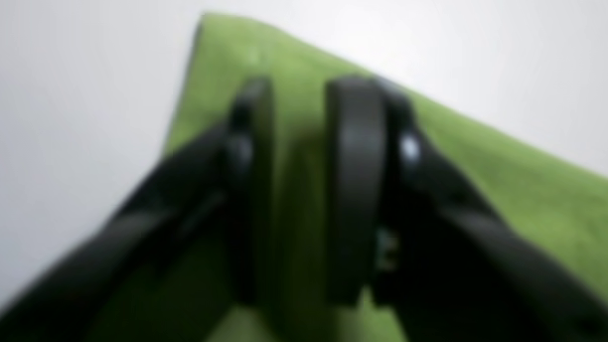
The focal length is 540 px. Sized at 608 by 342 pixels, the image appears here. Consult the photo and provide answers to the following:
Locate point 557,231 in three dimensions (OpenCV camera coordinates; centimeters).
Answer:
(6.8, 1.6, 14.4)

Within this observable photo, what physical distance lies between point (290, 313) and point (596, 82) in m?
0.11

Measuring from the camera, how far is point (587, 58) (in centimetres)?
15.9

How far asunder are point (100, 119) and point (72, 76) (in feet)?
0.05

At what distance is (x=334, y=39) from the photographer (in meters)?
0.15

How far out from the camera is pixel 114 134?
0.14 m

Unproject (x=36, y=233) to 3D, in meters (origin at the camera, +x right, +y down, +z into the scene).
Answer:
(-0.067, 0.016, 0.137)

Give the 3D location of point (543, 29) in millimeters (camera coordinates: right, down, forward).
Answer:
(72, -42, 159)

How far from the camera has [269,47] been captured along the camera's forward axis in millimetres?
142

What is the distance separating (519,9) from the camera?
0.16 m

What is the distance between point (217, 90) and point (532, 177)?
0.287ft

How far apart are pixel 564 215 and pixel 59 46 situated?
14.3 cm

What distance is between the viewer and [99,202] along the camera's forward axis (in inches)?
5.48

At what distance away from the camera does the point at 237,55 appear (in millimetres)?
141

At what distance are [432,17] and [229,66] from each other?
0.06m

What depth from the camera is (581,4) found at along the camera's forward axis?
16.1 cm

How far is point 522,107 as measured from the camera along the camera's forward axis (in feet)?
0.51
